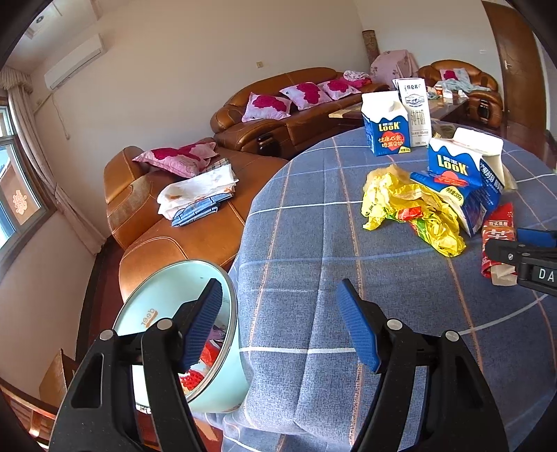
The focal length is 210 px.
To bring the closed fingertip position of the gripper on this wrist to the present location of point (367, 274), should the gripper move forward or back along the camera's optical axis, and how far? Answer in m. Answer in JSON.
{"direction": "forward", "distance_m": 0.046}

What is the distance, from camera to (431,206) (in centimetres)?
16.1

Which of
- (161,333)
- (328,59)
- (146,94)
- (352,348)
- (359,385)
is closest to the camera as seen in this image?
(161,333)

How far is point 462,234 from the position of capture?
0.159m

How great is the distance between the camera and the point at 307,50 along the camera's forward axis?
2408 millimetres

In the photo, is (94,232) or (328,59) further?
(328,59)

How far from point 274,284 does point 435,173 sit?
0.195 meters

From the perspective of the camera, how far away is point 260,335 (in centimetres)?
15.9

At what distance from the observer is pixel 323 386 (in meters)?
0.112

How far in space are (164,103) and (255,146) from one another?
1353 mm

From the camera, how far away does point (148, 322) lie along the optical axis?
288 millimetres

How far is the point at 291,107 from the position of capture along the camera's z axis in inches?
84.55

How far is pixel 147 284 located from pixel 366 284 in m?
0.311

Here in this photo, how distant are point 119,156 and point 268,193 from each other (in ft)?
4.931

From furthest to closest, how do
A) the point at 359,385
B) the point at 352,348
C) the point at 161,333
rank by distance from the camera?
the point at 352,348 → the point at 359,385 → the point at 161,333

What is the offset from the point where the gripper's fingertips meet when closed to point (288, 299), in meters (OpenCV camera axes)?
(0.009, 0.026, 0.046)

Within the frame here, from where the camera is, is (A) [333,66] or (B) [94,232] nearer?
(B) [94,232]

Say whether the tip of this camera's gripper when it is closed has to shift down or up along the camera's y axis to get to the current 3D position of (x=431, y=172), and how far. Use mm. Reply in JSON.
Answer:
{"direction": "up", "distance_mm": 91}

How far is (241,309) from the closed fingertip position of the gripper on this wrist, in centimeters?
8.5

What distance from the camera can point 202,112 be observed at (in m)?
2.188

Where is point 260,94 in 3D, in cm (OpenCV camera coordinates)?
(-20.7, -154.5, 212.5)

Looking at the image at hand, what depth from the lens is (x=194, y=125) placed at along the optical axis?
7.247 feet

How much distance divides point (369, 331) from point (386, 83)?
3.890m

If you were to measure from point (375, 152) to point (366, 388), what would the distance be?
1.159 feet

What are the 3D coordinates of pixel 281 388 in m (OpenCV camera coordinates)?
(0.002, 0.112, 0.120)

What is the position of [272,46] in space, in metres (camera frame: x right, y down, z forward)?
(-0.095, -2.522, 2.170)

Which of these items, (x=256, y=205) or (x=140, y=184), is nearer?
(x=256, y=205)
